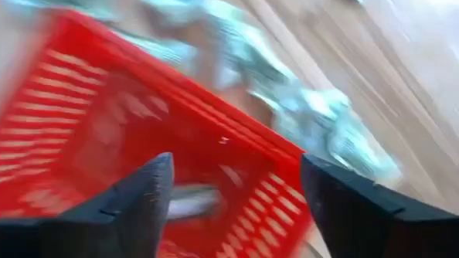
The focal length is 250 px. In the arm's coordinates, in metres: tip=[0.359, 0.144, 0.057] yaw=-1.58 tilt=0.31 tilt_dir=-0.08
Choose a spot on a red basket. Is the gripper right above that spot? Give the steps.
Red basket: pixel (104, 110)
Spot straight below the gripper: (229, 142)
Offset right in the image: about -0.082 m
Offset up in the image: about 0.022 m
Image right, in the arm's axes = (cos(yaw), sin(yaw)) = (cos(-1.58), sin(-1.58)) = (-0.009, -1.000)
Image up, in the arm's axes = (-sin(yaw), cos(yaw)) = (1.000, -0.009)
Move = offset right * image right + offset up * image up = -0.082 * (-0.009, -1.000) + 0.022 * (1.000, -0.009) = (0.023, 0.082) m
Goal = tip + move = (0.359, 0.144) + (0.023, 0.082) = (0.382, 0.226) m
Length of the move = sqrt(0.023^2 + 0.082^2) = 0.085 m
Lined up (within 0.02 m)? 0.085 >= 0.02, so no
